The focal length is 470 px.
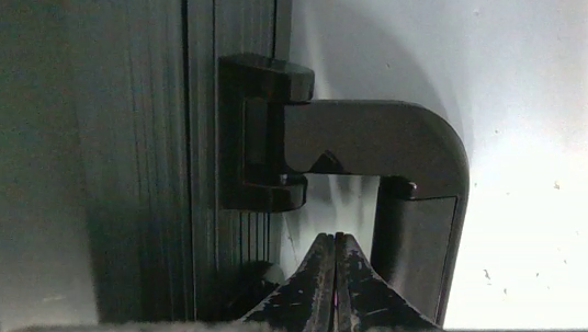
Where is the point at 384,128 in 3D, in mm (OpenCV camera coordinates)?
(23, -9, 118)

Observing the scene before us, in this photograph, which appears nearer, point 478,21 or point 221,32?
point 221,32

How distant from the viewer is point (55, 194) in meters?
0.078

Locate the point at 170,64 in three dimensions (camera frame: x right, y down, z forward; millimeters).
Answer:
(-23, -19, 92)

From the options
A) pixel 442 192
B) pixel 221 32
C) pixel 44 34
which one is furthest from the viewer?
pixel 442 192

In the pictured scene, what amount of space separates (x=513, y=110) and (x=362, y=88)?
46 mm

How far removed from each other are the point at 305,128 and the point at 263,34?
0.101 ft

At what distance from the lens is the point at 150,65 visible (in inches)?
3.44

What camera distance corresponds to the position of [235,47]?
0.369 feet

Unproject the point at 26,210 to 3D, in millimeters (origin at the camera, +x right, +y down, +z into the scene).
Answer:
(-42, 7, 77)

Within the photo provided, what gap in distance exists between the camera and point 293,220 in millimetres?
170

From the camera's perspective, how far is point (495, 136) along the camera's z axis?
0.444 feet

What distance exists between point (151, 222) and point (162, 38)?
3.4 cm

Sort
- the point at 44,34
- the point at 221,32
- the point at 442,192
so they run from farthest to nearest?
the point at 442,192, the point at 221,32, the point at 44,34

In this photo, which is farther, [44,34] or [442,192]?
[442,192]

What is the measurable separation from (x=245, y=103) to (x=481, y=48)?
7.1 centimetres

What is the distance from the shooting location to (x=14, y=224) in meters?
0.077

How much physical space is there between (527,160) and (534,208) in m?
0.015

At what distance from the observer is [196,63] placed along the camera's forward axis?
0.098m

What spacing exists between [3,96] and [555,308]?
0.152m

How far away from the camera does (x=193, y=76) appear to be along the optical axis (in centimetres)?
9.8

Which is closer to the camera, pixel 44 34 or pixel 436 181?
pixel 44 34

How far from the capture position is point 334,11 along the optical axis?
5.72 inches
